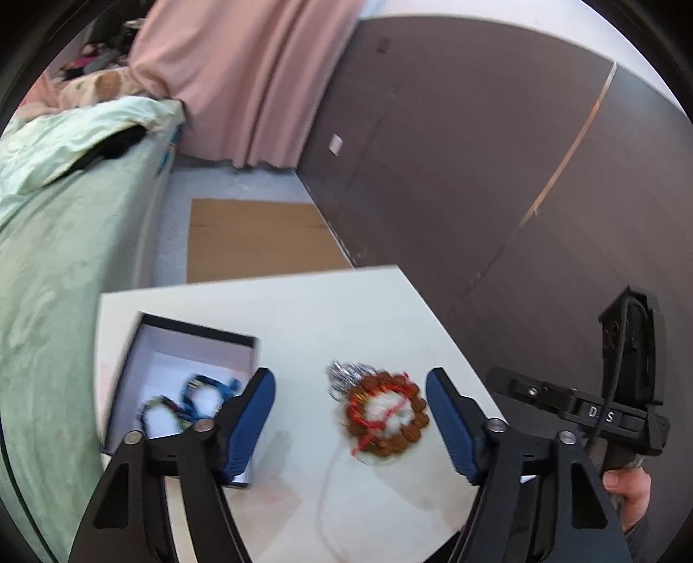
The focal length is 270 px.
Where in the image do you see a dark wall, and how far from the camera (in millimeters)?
(498,173), 571 millimeters

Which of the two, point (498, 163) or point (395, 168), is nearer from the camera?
point (498, 163)

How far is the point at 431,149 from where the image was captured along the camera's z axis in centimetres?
74.5

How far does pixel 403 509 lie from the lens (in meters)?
0.188

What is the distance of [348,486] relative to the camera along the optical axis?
7.61 inches

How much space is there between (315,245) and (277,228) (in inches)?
7.64

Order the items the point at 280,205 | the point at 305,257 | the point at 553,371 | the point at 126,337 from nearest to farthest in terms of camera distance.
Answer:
1. the point at 126,337
2. the point at 553,371
3. the point at 305,257
4. the point at 280,205

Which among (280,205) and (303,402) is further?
(280,205)

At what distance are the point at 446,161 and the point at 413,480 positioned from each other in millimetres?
818

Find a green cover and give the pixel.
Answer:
[52,269]

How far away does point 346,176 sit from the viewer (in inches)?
45.40

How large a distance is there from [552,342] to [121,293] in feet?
2.614

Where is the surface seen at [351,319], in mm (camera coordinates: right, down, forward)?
(3, 23, 331)

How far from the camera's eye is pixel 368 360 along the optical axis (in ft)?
0.981

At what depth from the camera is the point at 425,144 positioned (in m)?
0.762

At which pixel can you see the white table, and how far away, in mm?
(347, 312), 336 mm

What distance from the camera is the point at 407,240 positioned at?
886mm

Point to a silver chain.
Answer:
(347, 373)

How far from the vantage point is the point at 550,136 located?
41.6 centimetres

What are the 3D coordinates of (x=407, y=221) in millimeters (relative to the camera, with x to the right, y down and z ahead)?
(203, -272, 876)

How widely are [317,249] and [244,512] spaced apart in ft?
3.532
